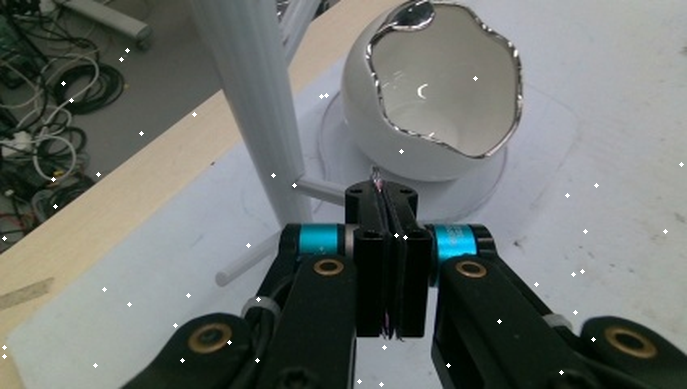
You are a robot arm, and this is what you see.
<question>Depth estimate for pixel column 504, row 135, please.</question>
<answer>10 inches.</answer>
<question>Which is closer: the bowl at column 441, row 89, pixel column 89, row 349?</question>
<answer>Pixel column 89, row 349.</answer>
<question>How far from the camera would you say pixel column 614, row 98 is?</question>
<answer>14 inches.</answer>
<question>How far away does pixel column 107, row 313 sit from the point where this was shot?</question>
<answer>10 inches.</answer>
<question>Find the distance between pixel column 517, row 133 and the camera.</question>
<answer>13 inches.</answer>
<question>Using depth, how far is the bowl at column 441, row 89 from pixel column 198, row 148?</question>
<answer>9 inches.</answer>
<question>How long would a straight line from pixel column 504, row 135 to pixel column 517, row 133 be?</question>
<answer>4 inches.</answer>
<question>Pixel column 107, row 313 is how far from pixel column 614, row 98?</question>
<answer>20 inches.</answer>
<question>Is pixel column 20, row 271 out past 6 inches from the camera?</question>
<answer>Yep.</answer>
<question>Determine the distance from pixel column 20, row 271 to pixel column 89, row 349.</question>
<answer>4 inches.</answer>
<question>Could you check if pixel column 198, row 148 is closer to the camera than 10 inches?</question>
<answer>Nope.</answer>
